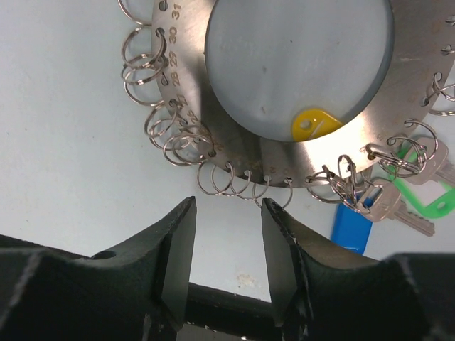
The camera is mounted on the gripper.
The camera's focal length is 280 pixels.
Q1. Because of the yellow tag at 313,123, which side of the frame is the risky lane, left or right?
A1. Right.

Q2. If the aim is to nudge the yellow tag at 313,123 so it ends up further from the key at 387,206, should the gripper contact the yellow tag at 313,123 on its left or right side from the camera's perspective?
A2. Right.

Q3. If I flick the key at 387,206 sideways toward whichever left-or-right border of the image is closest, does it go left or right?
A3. Right.

